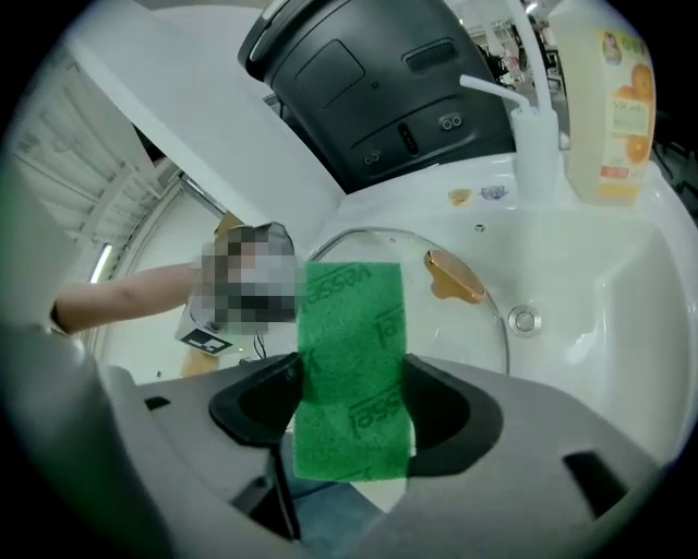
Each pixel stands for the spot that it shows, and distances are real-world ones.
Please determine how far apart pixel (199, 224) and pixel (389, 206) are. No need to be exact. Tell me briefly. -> I'd say 316 cm.
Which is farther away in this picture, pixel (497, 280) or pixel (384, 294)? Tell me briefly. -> Pixel (497, 280) is deeper.
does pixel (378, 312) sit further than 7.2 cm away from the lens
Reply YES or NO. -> YES
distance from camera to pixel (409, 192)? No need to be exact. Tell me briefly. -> The depth is 31 cm.
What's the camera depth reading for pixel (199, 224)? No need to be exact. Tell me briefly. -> 207 cm or so.
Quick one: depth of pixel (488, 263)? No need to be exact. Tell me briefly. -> I'd estimate 24 cm.
